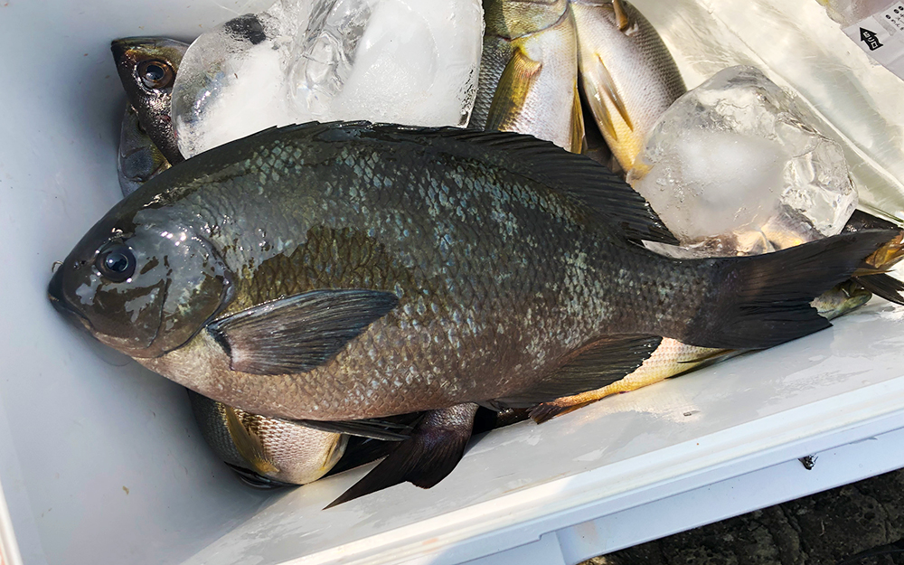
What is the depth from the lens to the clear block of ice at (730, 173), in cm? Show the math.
Opposite edges: (629, 180), (853, 180)
Actual size across the line of sight ≈ 13.3 cm
Size in pixels = 853 - 629 = 224 px
Focal length ≈ 690 px
Distance from the camera = focal length · actual size / size in pixels = 690 · 13.3 / 224 = 41.0 cm
